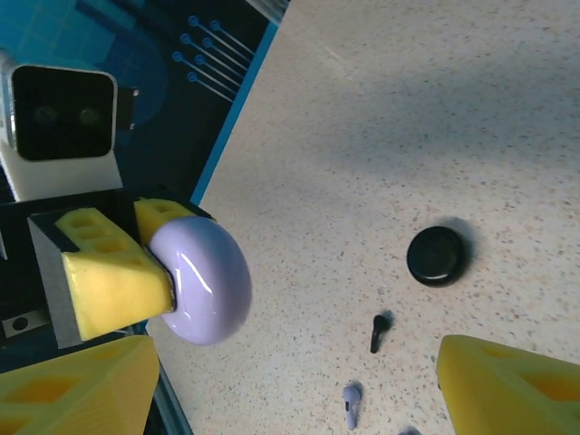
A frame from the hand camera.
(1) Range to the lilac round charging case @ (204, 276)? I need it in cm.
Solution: roughly 11.8 cm
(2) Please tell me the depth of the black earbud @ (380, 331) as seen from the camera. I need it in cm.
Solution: roughly 29.7 cm
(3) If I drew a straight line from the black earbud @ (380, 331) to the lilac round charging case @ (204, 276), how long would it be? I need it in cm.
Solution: roughly 22.0 cm
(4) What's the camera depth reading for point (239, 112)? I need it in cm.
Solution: roughly 70.8 cm
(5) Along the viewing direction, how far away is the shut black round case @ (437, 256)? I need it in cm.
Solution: roughly 27.1 cm
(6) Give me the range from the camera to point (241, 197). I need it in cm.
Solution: roughly 57.1 cm
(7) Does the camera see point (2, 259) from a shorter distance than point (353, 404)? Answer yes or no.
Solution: yes
